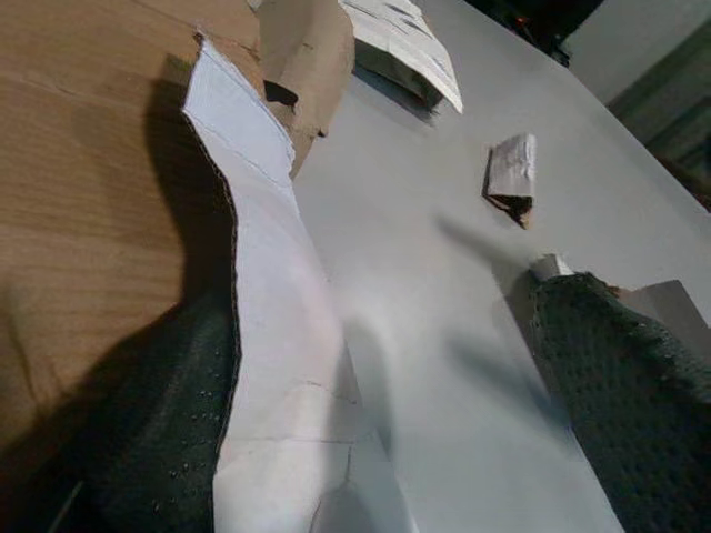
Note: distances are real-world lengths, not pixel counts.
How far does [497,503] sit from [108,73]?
0.17m

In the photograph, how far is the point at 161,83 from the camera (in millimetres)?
145

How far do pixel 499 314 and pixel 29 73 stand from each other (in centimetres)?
18.3

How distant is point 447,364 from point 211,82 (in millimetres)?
116

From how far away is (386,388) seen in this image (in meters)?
0.14

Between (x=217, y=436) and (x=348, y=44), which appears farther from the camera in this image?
(x=348, y=44)

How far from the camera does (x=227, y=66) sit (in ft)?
0.40

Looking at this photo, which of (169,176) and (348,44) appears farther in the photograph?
(348,44)

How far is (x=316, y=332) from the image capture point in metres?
0.11

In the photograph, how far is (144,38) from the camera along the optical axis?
154mm

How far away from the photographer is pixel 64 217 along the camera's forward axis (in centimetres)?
9.8

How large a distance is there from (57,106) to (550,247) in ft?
0.84

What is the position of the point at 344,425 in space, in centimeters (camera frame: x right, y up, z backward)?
(-0.3, -3.7, -10.4)

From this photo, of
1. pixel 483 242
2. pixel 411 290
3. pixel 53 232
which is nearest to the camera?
pixel 53 232

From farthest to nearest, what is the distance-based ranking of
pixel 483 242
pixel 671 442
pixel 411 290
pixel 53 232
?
pixel 483 242
pixel 411 290
pixel 53 232
pixel 671 442

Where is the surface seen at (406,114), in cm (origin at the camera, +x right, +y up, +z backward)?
(3.0, 9.4, -28.0)

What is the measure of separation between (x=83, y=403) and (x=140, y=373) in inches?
0.81

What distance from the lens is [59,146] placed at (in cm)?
10.8

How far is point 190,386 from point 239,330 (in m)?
0.01

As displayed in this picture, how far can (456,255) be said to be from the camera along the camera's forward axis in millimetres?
208

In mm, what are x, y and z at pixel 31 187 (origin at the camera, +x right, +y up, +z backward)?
(-71, 17, -97)

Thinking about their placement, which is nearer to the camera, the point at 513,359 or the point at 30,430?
the point at 30,430

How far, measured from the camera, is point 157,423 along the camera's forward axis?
62 millimetres
